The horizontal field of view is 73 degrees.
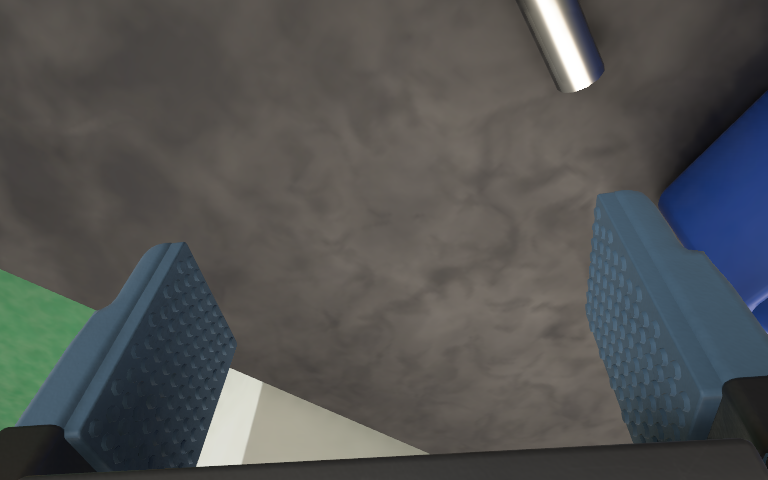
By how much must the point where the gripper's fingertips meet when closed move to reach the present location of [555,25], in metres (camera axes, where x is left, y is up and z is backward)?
(-0.068, 0.097, -0.083)

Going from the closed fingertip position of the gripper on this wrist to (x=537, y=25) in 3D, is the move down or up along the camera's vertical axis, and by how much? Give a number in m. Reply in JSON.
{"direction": "up", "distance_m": 0.099}

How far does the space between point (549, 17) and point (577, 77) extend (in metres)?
0.030

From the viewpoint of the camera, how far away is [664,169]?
278 millimetres

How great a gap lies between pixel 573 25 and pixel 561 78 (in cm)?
2.4

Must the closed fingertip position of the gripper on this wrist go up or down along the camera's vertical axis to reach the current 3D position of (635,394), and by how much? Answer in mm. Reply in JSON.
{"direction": "down", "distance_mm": 21}

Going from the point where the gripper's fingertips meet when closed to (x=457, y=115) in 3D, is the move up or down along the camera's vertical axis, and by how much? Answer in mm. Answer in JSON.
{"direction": "up", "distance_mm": 72}

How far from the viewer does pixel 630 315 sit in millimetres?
99

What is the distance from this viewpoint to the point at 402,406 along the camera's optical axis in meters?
0.417

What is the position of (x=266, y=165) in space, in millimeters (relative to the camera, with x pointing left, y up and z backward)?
(64, 41, -285)

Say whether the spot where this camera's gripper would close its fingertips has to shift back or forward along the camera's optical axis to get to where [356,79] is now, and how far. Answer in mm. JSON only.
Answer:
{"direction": "forward", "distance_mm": 123}

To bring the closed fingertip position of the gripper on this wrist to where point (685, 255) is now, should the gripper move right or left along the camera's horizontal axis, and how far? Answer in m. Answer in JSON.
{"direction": "right", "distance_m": 0.052}

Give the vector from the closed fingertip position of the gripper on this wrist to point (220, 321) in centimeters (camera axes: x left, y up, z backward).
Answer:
(4.6, -1.2, -0.7)

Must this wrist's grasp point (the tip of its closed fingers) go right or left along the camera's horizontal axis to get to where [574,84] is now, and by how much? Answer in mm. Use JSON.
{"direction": "right", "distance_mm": 82}

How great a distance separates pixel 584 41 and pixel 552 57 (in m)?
0.014

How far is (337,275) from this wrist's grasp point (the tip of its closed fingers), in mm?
205

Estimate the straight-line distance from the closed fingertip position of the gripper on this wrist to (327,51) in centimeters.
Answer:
15.4

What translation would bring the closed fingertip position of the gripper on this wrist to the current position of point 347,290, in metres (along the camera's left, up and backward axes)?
(0.026, -0.023, -0.210)

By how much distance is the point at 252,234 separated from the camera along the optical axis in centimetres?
31.5

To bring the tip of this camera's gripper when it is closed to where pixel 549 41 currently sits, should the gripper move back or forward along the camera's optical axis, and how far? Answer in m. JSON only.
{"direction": "forward", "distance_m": 0.088}
